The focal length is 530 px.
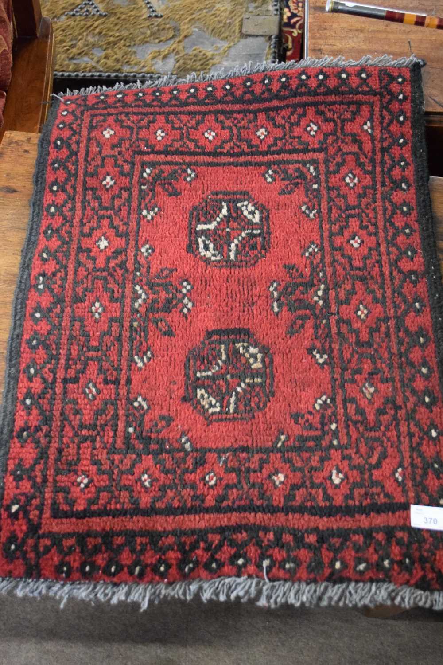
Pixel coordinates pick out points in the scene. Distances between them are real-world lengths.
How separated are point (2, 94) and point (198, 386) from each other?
881 millimetres

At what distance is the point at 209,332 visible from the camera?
1195mm

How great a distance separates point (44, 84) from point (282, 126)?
0.63m

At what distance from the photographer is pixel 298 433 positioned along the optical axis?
1122 millimetres

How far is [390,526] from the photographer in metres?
1.05

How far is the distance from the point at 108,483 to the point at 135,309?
39cm

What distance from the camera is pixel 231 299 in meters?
1.22

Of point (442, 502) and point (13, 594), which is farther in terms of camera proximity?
point (13, 594)

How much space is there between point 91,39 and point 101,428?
118 centimetres

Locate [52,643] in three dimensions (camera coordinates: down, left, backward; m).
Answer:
(0.72, 0.39, -1.23)

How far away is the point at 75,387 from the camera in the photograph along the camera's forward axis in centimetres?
116

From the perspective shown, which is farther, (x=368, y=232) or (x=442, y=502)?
(x=368, y=232)

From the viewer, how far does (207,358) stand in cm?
118

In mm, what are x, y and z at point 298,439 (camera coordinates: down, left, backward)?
(225, -163, -1117)

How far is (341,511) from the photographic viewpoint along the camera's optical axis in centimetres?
107

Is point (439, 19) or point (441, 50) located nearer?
point (439, 19)

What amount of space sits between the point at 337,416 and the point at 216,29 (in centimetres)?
119

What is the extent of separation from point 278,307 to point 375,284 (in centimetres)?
23

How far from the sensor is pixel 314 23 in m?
1.45

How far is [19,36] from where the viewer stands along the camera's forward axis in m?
1.42

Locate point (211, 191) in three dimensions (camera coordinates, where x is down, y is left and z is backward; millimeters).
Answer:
(-345, 24, -1294)
